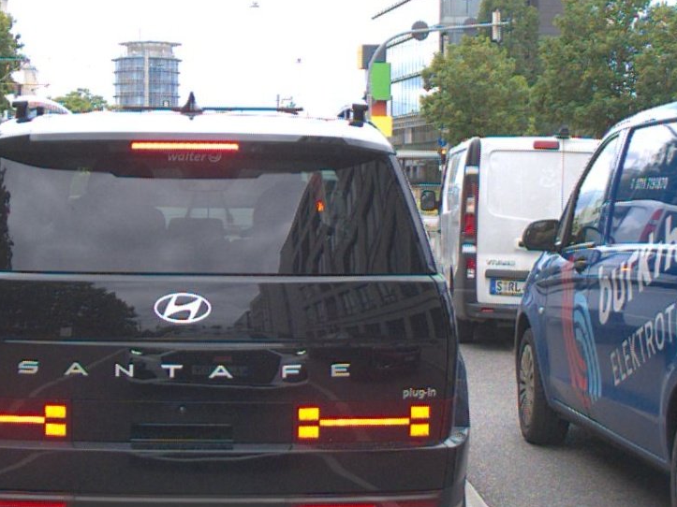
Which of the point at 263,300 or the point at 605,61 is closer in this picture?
the point at 263,300

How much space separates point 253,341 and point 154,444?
0.41 metres

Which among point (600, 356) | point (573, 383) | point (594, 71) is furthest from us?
point (594, 71)

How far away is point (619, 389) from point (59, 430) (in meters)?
3.72

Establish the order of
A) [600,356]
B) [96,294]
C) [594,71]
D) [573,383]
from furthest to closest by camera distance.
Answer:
1. [594,71]
2. [573,383]
3. [600,356]
4. [96,294]

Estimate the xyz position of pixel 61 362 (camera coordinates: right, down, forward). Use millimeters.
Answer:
(-798, 299, 4327)

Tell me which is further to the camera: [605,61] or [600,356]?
[605,61]

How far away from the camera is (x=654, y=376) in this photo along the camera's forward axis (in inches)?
261

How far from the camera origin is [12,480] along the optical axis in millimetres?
4309

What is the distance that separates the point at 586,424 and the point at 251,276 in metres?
4.51

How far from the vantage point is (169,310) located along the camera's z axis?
4.21 metres

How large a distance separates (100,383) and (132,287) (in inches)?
10.8

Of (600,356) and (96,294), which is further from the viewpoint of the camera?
(600,356)

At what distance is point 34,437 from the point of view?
14.5 ft

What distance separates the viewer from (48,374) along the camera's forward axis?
170 inches

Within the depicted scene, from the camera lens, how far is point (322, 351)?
14.2 ft

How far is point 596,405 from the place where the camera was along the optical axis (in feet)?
25.7

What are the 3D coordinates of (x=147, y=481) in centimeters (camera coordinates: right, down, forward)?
(-54, 61, 430)

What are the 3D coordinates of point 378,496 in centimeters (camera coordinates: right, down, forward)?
(11, 67, 442)

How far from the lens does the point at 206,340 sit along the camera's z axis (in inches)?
169

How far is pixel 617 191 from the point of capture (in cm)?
773

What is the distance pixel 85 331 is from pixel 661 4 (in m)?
63.8

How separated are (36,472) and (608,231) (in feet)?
13.8
